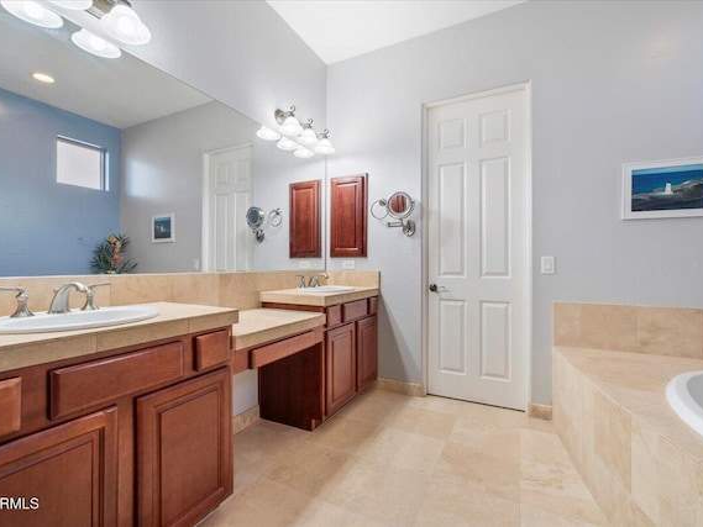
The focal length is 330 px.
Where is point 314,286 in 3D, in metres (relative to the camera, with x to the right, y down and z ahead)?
(-0.32, 0.20, 2.80)

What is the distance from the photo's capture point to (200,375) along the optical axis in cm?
129

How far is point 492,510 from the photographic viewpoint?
148 centimetres

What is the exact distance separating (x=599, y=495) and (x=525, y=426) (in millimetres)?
760

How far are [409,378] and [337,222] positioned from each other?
1.51 metres

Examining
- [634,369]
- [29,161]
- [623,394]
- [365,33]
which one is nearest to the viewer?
[29,161]

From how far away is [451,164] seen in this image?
272 centimetres

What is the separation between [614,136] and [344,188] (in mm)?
1978

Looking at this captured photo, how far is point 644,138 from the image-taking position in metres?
2.09

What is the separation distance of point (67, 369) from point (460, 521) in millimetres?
1573

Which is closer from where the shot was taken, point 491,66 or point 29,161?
point 29,161

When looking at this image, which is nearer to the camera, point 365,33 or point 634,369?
point 634,369

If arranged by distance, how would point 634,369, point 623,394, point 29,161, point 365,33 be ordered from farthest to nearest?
point 365,33 → point 634,369 → point 623,394 → point 29,161

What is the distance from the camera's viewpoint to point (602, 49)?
220 centimetres

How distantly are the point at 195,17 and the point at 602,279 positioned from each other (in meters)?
2.99

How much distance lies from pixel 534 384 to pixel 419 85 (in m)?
2.51

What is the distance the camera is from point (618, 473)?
137 cm

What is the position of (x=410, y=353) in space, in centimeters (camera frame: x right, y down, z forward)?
(50, 76, 279)

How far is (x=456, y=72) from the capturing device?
8.67ft

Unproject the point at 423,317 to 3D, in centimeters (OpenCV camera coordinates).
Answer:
(60, 46, 276)

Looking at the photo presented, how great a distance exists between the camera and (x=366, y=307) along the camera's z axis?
2.72 meters

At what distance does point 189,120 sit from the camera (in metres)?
1.87

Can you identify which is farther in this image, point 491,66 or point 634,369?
point 491,66
